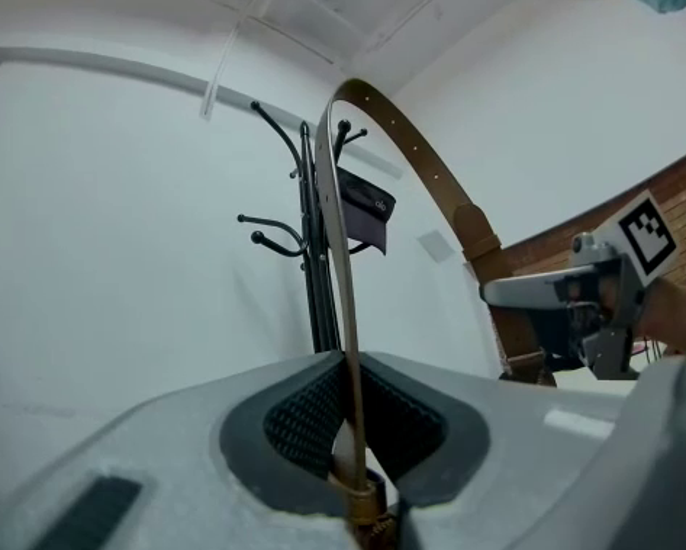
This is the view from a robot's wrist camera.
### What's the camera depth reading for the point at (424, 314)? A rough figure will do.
1113 millimeters, roughly.

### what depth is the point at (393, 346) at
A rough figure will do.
Close to 905 millimeters.

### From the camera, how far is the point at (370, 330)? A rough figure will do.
847 millimeters from the camera.

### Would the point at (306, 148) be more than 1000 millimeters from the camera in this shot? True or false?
False

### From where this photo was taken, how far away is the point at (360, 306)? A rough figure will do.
Roughly 847 millimeters from the viewpoint.

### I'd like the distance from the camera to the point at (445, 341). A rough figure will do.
Roughly 1177 millimeters from the viewpoint.

